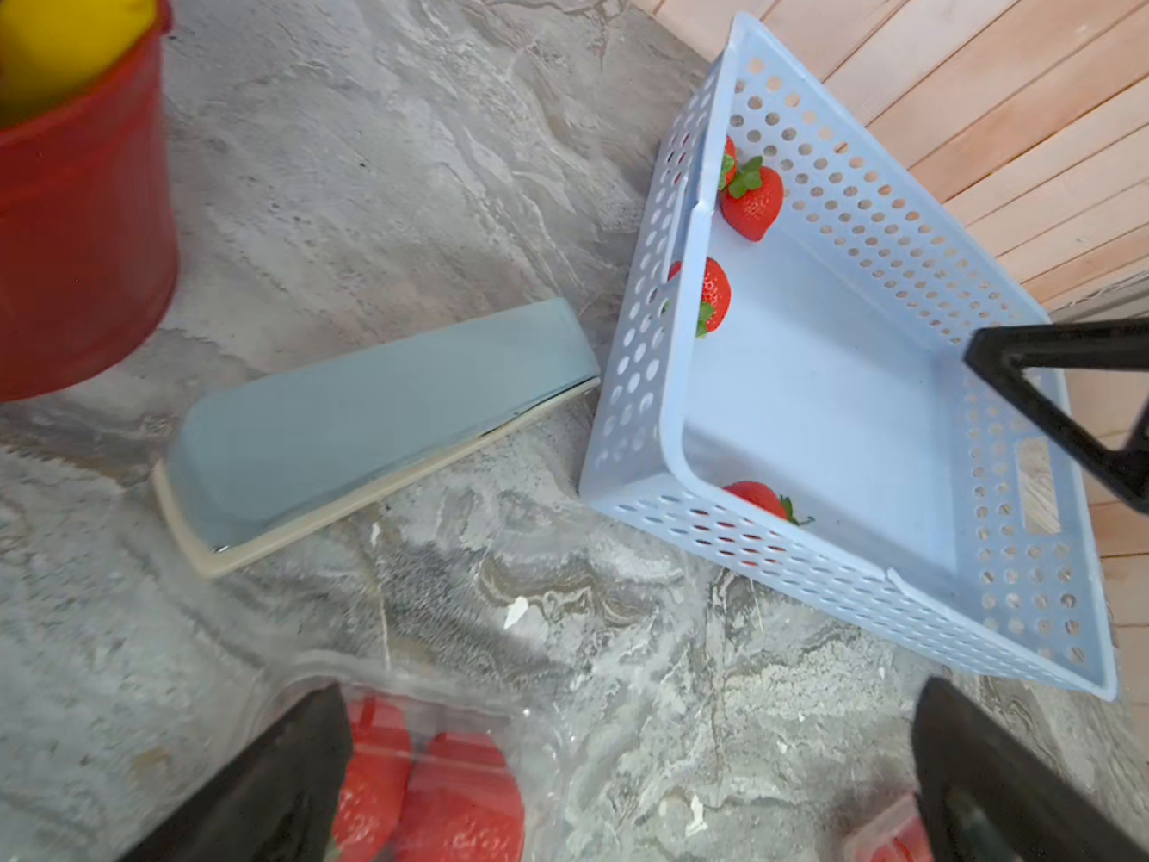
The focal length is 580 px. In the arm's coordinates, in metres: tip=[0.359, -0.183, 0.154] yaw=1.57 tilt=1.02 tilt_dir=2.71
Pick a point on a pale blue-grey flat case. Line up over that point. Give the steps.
Pale blue-grey flat case: at (370, 423)
Spot straight below the gripper: (400, 676)
Gap right in the image: about -0.033 m
Gap up in the image: about 0.062 m
Image right, in the arm's axes = (cos(yaw), sin(yaw)) = (cos(1.57), sin(1.57)) = (0.001, 1.000)
Image up, in the arm's axes = (-sin(yaw), cos(yaw)) = (-1.000, 0.001)
Move = gap right * image right + gap up * image up = -0.033 * (0.001, 1.000) + 0.062 * (-1.000, 0.001) = (-0.062, -0.033) m
New position = tip + move = (0.359, -0.183) + (-0.062, -0.033) = (0.297, -0.216) m
Length of the move = sqrt((-0.062)^2 + (-0.033)^2) = 0.070 m
Lined up before moving (within 0.02 m)? 0.070 >= 0.02, so no
